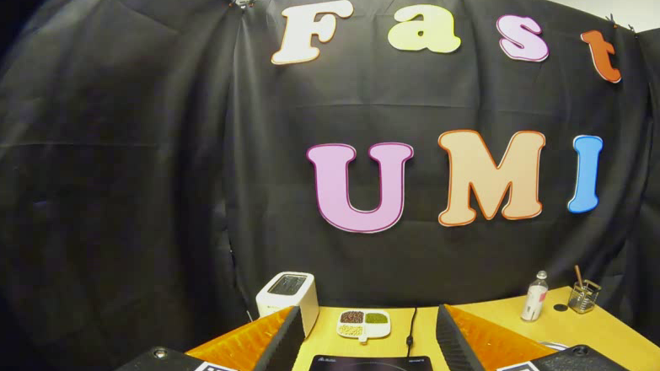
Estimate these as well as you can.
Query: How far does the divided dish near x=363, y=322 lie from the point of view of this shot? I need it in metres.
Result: 0.670
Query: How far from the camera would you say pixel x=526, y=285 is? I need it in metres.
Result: 0.657
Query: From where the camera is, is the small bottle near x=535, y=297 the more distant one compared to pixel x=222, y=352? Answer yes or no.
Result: yes
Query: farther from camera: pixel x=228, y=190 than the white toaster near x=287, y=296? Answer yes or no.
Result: yes
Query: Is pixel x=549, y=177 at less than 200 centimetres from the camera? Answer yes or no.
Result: yes
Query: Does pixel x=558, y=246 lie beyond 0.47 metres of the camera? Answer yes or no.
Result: yes
